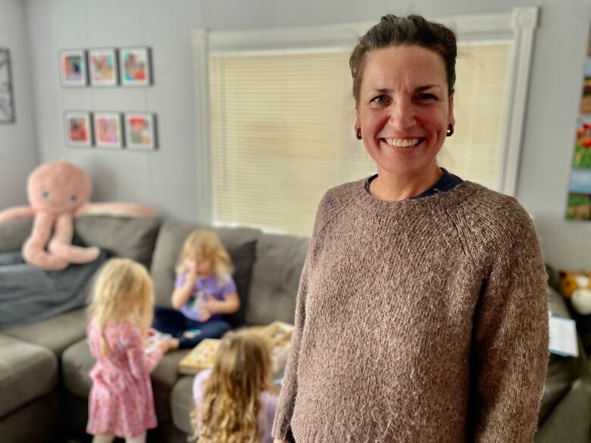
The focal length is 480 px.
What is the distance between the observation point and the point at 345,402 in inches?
32.6

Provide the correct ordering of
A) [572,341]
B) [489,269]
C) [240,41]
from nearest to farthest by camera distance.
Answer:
1. [489,269]
2. [572,341]
3. [240,41]

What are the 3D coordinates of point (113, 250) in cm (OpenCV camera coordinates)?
(-108, 17, 288)

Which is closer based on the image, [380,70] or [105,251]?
[380,70]

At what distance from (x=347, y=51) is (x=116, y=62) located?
1514 mm

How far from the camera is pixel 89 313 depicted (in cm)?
207

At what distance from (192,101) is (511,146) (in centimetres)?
179

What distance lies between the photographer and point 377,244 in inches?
32.0

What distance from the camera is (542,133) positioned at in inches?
88.7

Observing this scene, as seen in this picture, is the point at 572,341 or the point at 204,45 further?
the point at 204,45

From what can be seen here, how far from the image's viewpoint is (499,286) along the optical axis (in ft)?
2.23

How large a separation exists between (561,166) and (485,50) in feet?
2.11

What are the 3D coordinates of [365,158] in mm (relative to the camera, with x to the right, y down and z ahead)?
(314, -282, 2174)

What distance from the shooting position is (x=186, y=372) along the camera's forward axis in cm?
199

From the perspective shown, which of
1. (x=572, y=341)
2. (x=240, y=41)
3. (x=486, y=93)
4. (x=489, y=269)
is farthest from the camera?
(x=240, y=41)

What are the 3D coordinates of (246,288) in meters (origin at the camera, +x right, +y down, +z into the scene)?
(-0.25, 0.35, 2.51)

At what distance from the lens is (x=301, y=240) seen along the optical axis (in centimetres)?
251

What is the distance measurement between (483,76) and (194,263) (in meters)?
1.64

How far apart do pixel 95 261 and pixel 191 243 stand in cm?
79

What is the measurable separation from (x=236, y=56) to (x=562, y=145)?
1.76 metres

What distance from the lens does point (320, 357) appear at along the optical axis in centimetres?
89

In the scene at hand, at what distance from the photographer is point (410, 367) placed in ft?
2.45

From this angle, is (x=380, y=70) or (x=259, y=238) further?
(x=259, y=238)
